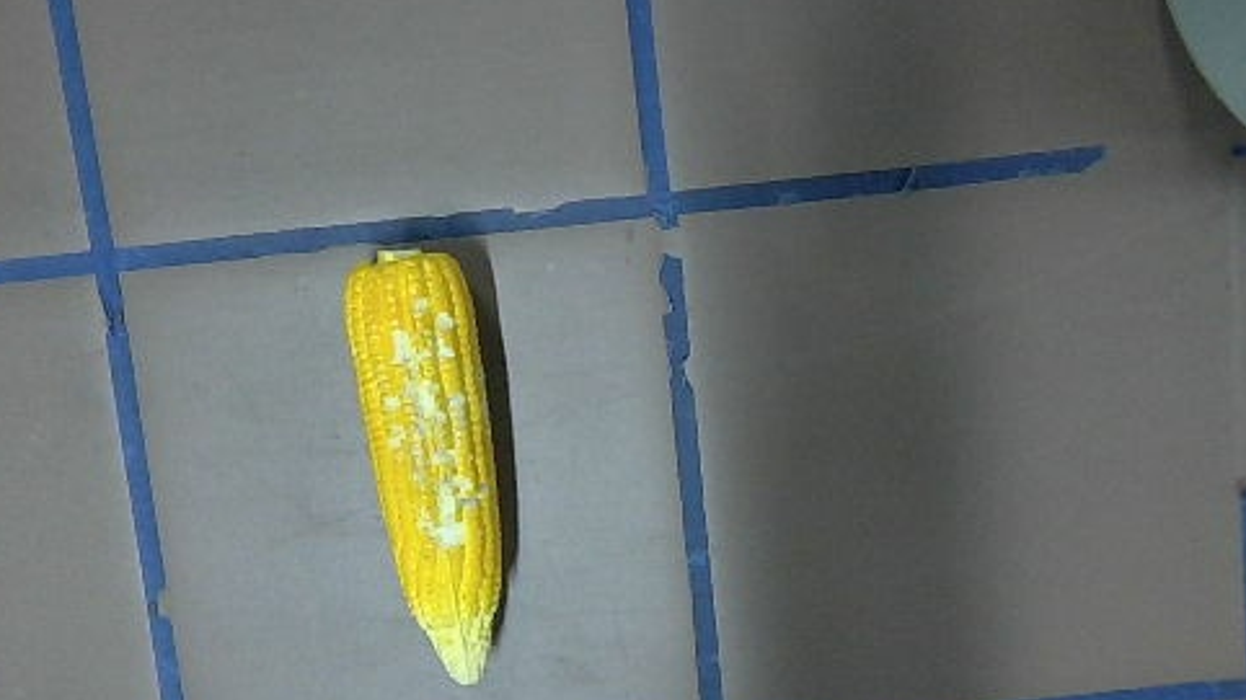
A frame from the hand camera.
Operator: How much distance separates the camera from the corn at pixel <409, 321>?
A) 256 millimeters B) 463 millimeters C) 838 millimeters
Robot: B)
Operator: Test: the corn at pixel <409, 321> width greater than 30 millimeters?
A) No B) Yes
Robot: B)
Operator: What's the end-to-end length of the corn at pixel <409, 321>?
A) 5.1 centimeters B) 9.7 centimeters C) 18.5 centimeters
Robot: C)
